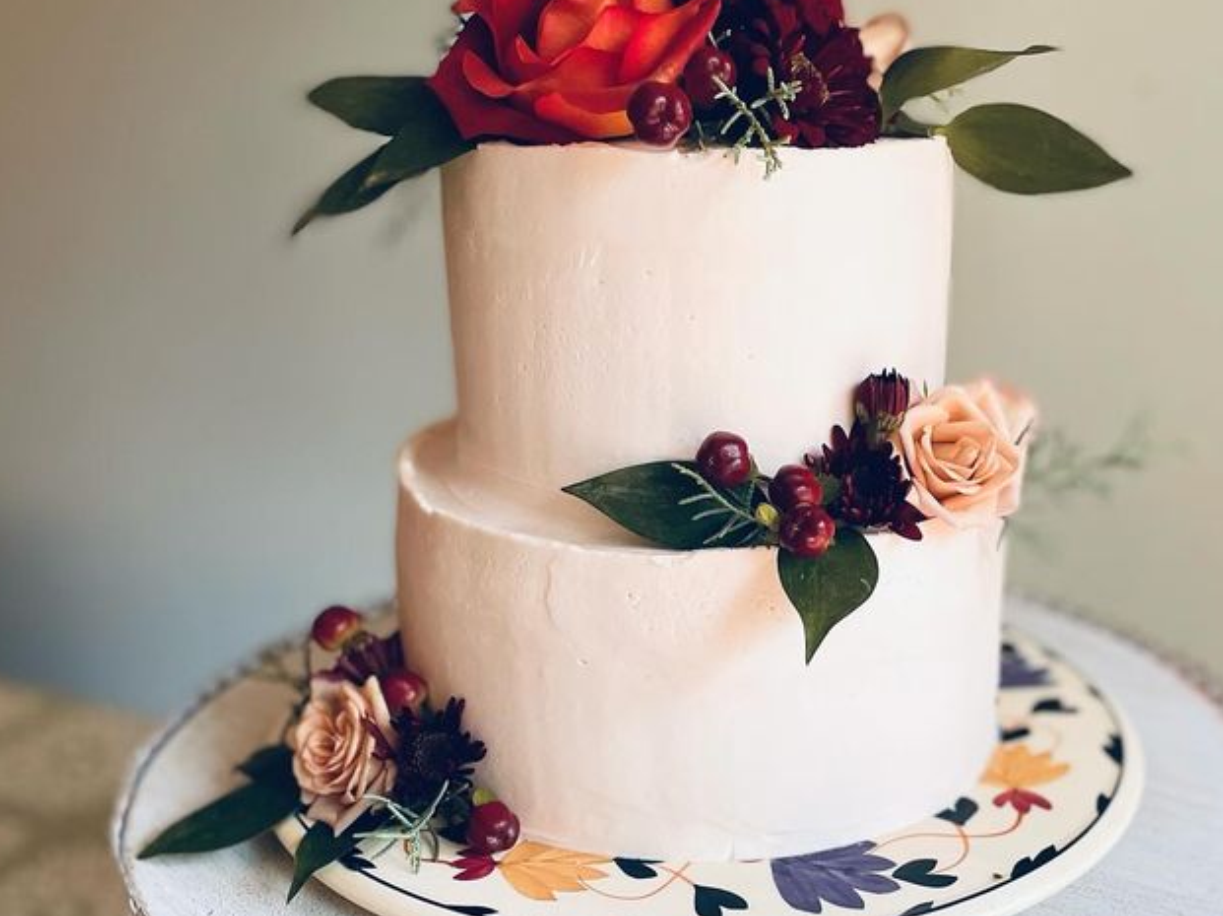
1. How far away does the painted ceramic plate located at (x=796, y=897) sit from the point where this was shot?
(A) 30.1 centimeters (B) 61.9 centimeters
(B) 61.9 centimeters
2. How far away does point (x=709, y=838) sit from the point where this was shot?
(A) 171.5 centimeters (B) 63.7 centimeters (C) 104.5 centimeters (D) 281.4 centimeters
(B) 63.7 centimeters
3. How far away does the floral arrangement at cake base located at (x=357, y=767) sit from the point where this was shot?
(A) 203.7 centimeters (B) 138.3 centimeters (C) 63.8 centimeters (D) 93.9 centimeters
(C) 63.8 centimeters
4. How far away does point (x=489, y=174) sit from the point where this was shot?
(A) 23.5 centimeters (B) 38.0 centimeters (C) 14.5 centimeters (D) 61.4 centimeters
(D) 61.4 centimeters
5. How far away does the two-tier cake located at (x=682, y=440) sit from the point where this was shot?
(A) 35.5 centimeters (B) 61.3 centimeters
(B) 61.3 centimeters
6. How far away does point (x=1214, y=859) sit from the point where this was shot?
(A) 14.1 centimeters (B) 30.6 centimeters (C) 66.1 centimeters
(C) 66.1 centimeters
